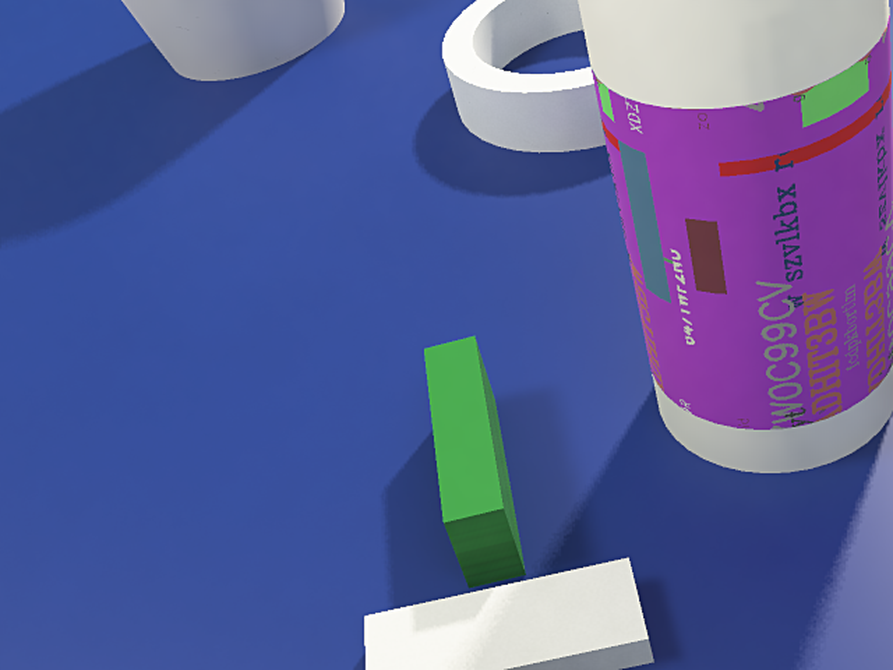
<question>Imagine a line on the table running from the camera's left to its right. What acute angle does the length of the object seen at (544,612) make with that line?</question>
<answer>4°</answer>
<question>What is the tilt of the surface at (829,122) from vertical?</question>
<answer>0°</answer>
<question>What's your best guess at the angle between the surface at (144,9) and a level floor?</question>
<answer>78°</answer>
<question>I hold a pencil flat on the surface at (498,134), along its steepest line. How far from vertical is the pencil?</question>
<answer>0°</answer>
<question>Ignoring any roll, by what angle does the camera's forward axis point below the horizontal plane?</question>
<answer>39°</answer>
